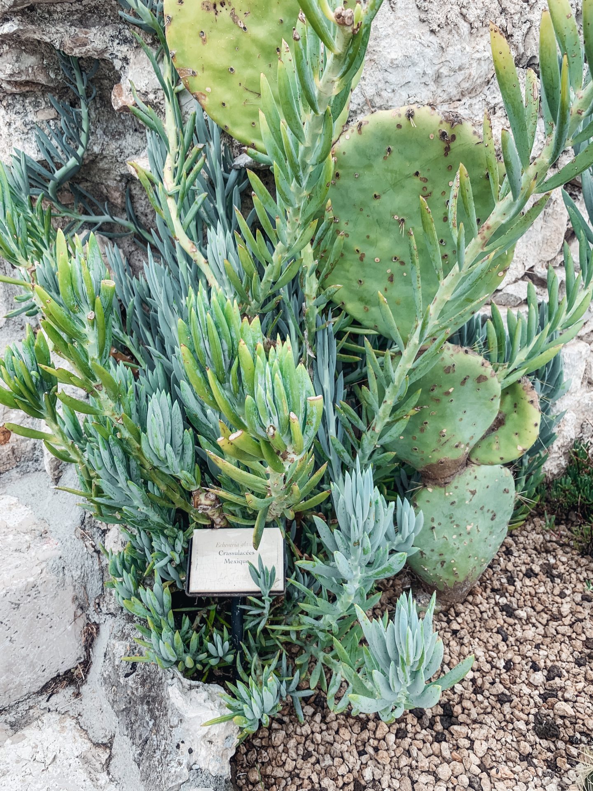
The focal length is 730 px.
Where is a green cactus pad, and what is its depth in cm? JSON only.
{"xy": [395, 207], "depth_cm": 86.8}
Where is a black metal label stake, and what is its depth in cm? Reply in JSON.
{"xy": [232, 567], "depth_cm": 84.4}
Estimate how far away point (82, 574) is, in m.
1.059
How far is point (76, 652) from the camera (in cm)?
101.0
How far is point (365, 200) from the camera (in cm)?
87.7
